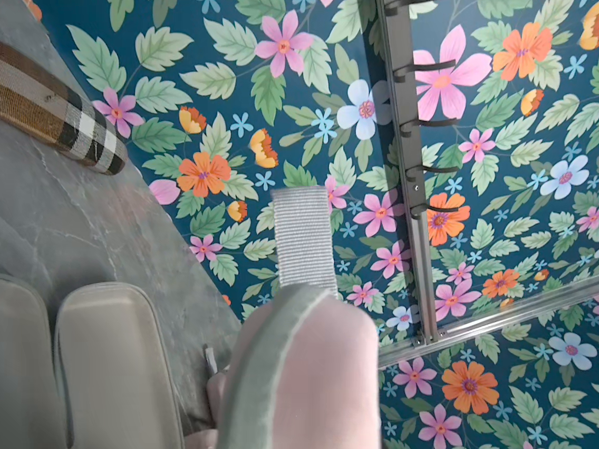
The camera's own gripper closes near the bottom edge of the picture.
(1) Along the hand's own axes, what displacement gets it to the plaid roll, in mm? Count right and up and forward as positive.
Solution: (-223, 47, 245)
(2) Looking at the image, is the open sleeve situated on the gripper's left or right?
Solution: left
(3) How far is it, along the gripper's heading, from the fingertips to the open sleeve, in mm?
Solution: 132
